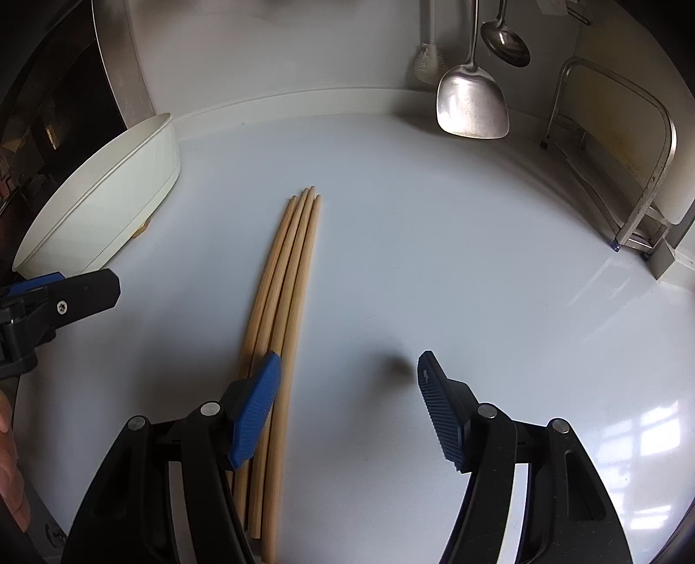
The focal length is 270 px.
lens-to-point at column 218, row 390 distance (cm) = 12.3
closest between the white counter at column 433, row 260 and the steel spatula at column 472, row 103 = white counter
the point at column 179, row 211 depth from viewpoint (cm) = 21.6
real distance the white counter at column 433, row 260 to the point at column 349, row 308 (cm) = 6.3
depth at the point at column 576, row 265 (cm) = 15.4
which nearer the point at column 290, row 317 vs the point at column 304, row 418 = point at column 304, row 418
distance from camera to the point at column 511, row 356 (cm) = 12.4
